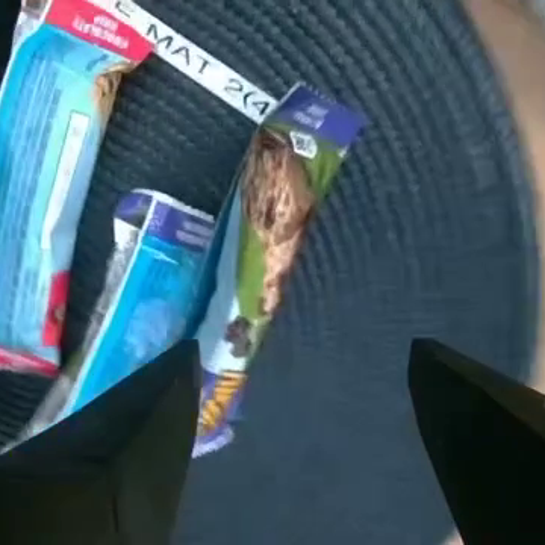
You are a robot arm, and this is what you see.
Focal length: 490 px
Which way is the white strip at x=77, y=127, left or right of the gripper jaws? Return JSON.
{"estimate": "left"}

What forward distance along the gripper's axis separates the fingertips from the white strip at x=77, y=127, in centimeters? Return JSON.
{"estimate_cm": 6.0}

